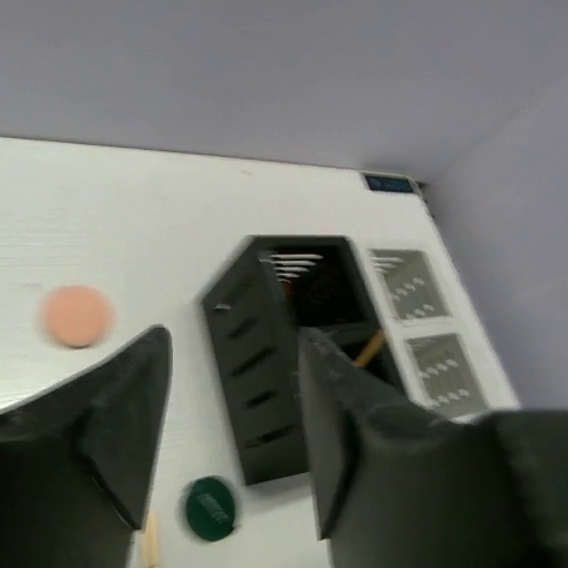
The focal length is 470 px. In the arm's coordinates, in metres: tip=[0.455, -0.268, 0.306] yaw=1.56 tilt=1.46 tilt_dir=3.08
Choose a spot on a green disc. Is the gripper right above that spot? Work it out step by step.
Green disc: pixel (209, 502)
Spot straight below the gripper: (77, 482)
Error right in the picture ≈ 0.109 m
Error up in the picture ≈ -0.009 m
Picture right, in the arm's axes = (cos(yaw), sin(yaw)) = (cos(1.56), sin(1.56)) = (0.011, 1.000)
Picture up, in the arm's axes = (-sin(yaw), cos(yaw)) = (-1.000, 0.011)
Move = error right × picture right + error up × picture up = 0.109 × (0.011, 1.000) + (-0.009) × (-1.000, 0.011) = (0.010, 0.109) m
New position = tip + move = (0.455, -0.268) + (0.010, 0.109) = (0.465, -0.159) m
Distance to move = √(0.010² + 0.109²) = 0.109 m
Lined up (within 0.02 m)? 0.109 ≥ 0.02, so no
